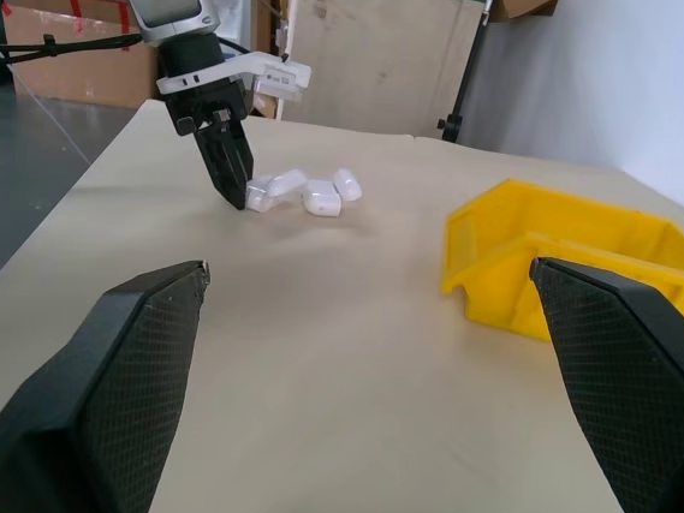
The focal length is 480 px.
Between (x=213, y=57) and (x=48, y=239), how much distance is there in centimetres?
18.3

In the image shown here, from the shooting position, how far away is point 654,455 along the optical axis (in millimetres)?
65

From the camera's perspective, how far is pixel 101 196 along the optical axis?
39.0 centimetres

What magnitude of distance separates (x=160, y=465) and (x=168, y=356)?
17 millimetres

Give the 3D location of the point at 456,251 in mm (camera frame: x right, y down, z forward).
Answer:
(85, -4, 352)

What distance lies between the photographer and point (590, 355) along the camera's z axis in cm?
8.1

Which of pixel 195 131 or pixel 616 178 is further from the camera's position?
pixel 616 178

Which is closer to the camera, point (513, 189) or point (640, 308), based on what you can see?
point (640, 308)

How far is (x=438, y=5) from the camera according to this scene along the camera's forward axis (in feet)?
3.35

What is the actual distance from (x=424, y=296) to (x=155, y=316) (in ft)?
0.96

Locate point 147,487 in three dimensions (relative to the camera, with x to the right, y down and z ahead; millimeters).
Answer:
(-29, 35, 72)

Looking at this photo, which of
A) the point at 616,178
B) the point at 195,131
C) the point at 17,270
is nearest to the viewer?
the point at 17,270

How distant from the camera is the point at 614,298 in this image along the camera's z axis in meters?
0.07

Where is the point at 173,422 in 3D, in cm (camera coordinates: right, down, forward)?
(-2.9, 2.9, 8.3)

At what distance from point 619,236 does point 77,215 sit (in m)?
0.44

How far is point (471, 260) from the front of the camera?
32.0cm

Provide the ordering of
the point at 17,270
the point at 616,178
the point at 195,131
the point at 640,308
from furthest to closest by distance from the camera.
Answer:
the point at 616,178
the point at 195,131
the point at 17,270
the point at 640,308

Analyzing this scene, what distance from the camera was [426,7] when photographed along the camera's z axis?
1.03 m

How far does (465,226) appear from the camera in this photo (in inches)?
15.18

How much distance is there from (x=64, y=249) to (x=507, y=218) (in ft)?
1.12

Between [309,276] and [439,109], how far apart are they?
939 mm

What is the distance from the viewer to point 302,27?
1053 mm

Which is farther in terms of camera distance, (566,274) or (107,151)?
(107,151)
